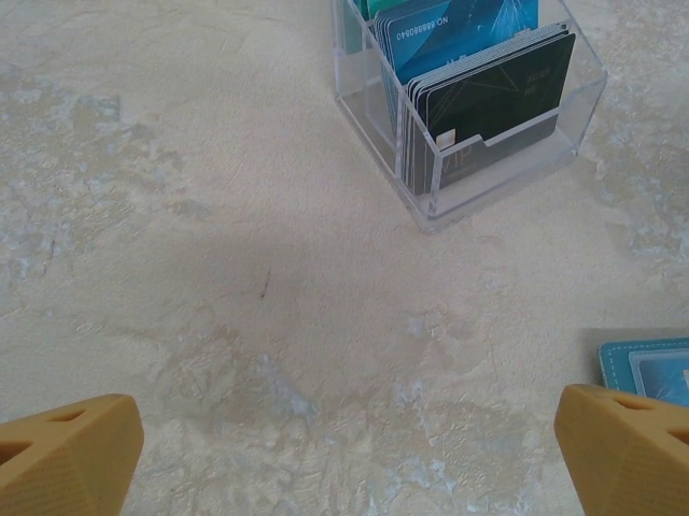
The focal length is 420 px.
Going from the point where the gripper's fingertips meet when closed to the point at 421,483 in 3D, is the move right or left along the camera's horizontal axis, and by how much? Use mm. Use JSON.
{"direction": "right", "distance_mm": 33}

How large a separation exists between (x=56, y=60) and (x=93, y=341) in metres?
0.16

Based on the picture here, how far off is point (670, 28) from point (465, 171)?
0.21m

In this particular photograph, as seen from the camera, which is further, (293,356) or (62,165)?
(62,165)

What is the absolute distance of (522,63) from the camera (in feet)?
0.62

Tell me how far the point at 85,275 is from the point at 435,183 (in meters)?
0.16

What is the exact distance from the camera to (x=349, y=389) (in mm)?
184

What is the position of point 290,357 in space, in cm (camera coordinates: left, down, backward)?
(2.2, 4.5, -18.6)

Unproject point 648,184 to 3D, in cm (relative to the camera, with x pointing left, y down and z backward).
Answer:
(-17.5, -4.0, -23.5)

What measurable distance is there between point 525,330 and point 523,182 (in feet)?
0.27

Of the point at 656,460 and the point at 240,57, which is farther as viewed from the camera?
the point at 240,57

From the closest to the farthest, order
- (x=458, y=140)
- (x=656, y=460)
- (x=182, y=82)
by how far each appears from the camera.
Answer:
(x=656, y=460), (x=458, y=140), (x=182, y=82)

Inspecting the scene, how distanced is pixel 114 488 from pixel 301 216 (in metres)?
0.14

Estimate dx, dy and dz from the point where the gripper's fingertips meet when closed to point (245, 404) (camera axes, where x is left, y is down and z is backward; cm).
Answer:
(4.1, 2.9, -8.4)

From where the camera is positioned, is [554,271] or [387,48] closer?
[387,48]

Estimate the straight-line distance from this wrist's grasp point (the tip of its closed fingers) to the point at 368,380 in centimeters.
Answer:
9.5

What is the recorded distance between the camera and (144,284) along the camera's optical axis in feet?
0.63

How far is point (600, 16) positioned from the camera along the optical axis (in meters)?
0.28

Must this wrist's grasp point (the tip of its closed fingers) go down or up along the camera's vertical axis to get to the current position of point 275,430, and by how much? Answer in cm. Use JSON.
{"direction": "down", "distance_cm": 3.9}

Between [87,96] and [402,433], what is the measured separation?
0.23 meters

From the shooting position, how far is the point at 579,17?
0.28 m

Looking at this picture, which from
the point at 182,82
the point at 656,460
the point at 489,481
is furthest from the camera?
the point at 182,82

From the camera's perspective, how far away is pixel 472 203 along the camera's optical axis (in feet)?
0.70

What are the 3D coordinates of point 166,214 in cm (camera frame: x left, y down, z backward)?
(8.5, -2.0, -20.4)

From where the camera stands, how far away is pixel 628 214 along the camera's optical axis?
0.746 feet

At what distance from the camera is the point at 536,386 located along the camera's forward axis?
0.19 meters

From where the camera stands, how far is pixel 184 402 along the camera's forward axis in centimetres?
17.6
